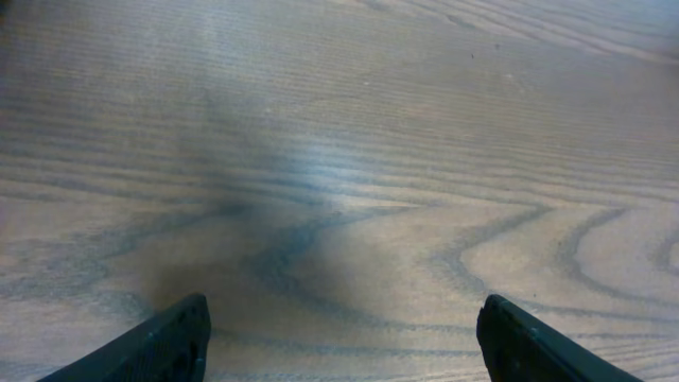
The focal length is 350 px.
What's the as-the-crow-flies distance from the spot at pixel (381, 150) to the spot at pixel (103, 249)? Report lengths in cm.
16.9

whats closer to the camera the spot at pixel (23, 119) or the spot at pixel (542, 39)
spot at pixel (23, 119)

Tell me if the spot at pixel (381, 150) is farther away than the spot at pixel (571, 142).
no

